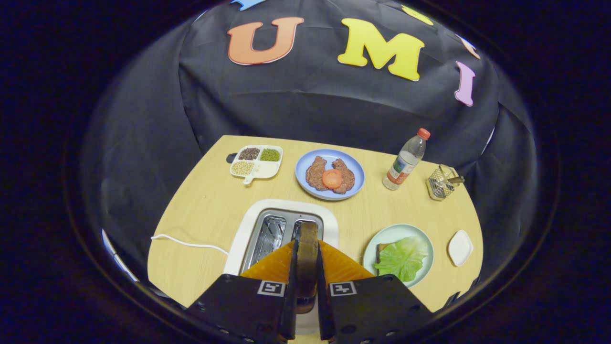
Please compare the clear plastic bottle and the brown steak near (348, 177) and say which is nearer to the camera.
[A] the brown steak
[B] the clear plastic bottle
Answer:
B
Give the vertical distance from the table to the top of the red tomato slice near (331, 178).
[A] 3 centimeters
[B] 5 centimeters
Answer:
A
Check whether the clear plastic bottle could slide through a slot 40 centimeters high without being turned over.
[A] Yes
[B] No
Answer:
A
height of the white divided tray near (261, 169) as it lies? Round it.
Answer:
2 centimeters
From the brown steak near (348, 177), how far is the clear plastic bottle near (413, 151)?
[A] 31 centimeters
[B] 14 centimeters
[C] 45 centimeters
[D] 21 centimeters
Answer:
D
